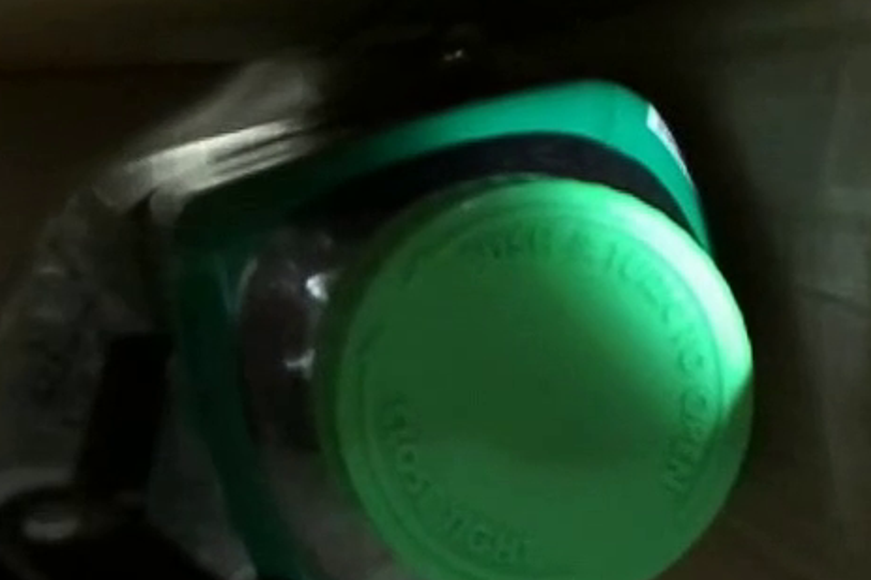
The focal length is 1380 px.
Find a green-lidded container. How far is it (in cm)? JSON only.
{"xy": [468, 372], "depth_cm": 18.1}
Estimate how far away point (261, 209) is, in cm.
21.2
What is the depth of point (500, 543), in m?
0.182
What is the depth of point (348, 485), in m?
0.183
